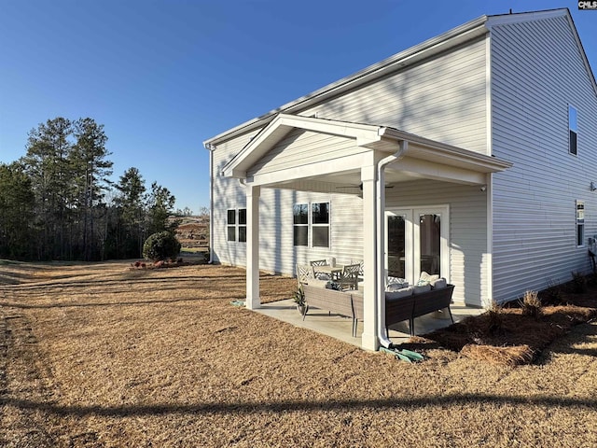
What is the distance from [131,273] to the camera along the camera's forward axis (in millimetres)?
13719

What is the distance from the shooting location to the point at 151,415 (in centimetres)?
316

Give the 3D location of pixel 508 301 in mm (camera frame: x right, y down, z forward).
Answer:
(4847, 1795, 7930)

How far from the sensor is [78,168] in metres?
23.4

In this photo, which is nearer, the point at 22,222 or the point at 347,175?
the point at 347,175

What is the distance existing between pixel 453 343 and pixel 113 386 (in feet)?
14.9

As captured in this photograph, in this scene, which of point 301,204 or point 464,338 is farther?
point 301,204

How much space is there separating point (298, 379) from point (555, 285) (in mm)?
9477

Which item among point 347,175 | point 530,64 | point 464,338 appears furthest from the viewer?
point 530,64

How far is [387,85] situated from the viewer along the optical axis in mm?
9531

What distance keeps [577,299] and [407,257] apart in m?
4.13

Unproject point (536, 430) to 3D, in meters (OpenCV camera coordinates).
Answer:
(1.99, 1.73, 2.88)

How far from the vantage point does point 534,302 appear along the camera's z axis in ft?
21.4

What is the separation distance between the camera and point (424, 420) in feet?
9.99

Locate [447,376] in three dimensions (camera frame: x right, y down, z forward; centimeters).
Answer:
(172, 176, 397)

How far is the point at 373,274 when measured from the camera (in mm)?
4848

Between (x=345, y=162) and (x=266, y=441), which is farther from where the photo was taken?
(x=345, y=162)

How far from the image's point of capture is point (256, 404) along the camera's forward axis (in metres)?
3.35

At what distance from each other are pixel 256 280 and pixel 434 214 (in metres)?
4.50

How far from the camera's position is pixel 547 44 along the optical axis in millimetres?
9617

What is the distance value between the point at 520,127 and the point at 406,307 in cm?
617

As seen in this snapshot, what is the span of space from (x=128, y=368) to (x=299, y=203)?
880 centimetres

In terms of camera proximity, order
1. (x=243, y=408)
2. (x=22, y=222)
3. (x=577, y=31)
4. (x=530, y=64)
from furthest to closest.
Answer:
(x=22, y=222), (x=577, y=31), (x=530, y=64), (x=243, y=408)
